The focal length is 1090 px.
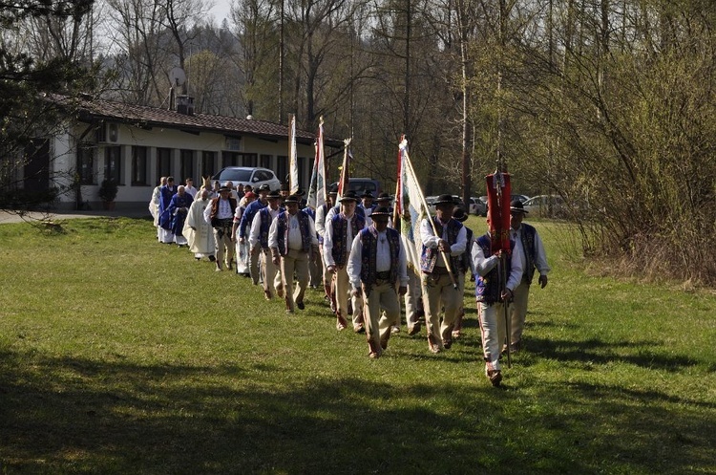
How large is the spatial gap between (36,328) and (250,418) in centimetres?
559

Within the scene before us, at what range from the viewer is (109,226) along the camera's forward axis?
103 feet

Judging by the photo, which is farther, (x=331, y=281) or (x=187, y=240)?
(x=187, y=240)

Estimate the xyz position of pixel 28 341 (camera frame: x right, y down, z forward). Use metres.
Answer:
(-3.81, 1.20, 12.62)

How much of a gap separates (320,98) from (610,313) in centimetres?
5188

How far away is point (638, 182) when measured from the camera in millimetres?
21094

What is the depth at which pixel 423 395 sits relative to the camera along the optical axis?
33.3 ft

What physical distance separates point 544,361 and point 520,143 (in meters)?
11.6

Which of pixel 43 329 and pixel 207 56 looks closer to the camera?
pixel 43 329

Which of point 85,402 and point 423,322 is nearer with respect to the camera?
point 85,402

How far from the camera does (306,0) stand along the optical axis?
59562 millimetres

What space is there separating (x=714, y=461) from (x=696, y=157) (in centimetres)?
1256

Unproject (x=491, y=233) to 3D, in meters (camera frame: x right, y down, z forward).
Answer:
(1.28, -0.04, 10.55)

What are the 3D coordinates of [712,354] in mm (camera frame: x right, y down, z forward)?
(4065, 1335, 12539)

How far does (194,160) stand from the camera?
4484 centimetres

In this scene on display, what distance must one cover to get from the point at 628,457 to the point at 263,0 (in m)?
55.6

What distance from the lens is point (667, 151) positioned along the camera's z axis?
19.9m

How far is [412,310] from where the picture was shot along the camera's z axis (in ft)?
47.0

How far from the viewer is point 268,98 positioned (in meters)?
62.7

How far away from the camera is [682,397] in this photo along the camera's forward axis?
33.8 feet

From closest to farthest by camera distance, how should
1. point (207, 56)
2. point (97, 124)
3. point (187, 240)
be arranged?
point (97, 124), point (187, 240), point (207, 56)

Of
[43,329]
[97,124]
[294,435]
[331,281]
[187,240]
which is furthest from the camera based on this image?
[187,240]

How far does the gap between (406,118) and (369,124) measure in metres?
11.4
